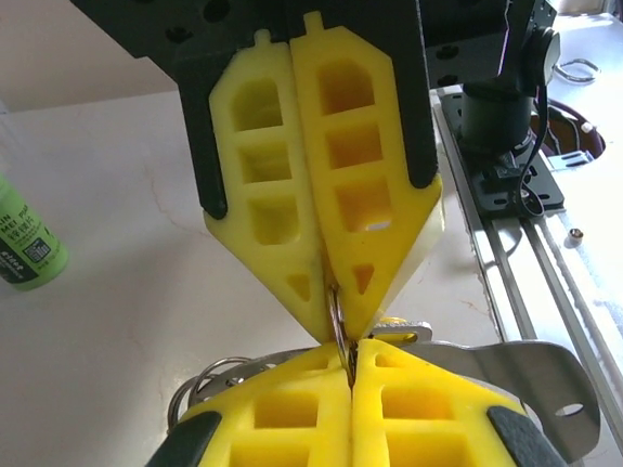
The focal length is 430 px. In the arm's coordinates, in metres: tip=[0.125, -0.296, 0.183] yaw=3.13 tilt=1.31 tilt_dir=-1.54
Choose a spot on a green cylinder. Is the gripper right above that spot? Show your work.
Green cylinder: pixel (33, 255)
Going straight down, the gripper lands at: (354, 364)
Gap right in the picture: about -0.288 m
Gap up in the picture: about 0.190 m
Picture right, in the arm's axes = (cos(yaw), sin(yaw)) = (cos(3.13), sin(3.13)) = (-1.000, 0.012)
Picture up, in the arm's axes = (-sin(yaw), cos(yaw)) = (-0.012, -1.000)
Move = gap right * picture right + gap up * picture up = -0.288 * (-1.000, 0.012) + 0.190 * (-0.012, -1.000) = (0.286, -0.193) m
Goal = tip + move = (0.125, -0.296) + (0.286, -0.193) = (0.411, -0.489) m
Length of the move = sqrt(0.286^2 + (-0.193)^2) = 0.345 m
Lined up (within 0.02 m)? 0.345 >= 0.02, so no
